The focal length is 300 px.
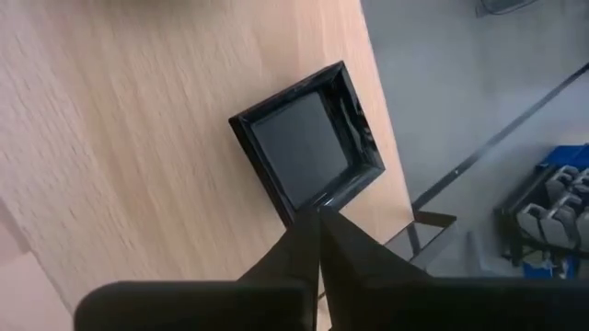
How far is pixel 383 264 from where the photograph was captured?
64 mm

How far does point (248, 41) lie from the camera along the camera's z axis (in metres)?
0.146

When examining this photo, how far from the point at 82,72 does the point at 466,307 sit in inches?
5.35

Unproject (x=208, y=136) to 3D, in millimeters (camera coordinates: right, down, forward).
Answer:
(-39, -14, 137)

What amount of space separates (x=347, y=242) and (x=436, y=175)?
1.983 m

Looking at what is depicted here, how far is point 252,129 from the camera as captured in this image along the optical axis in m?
0.137

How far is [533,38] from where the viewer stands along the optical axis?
2451 mm

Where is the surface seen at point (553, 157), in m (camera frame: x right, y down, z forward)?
(2.295, -0.091, 2.599)

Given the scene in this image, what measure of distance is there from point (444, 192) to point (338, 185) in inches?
78.20

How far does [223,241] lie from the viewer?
0.142 meters

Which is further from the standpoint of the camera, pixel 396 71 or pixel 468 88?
pixel 468 88

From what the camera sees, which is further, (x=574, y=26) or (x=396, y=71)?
(x=574, y=26)

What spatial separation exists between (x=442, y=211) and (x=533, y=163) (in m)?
1.329

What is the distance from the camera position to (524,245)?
220.8 centimetres

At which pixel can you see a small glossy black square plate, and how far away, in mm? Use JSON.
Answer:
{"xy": [308, 146], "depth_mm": 152}

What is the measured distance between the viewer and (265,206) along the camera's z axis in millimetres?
154

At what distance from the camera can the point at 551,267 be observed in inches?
83.63

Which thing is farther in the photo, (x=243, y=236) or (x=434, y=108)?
(x=434, y=108)
